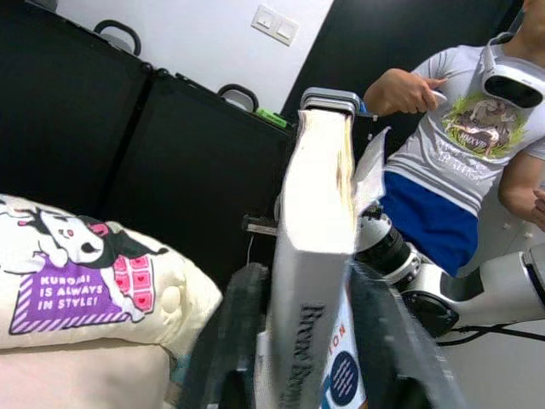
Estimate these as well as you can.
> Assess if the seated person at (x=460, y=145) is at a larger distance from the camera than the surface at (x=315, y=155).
Yes.
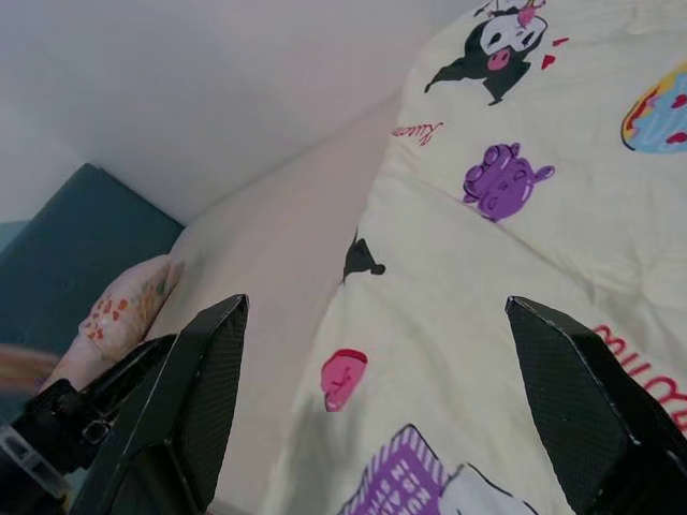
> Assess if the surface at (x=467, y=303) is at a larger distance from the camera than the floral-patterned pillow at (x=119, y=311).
No.
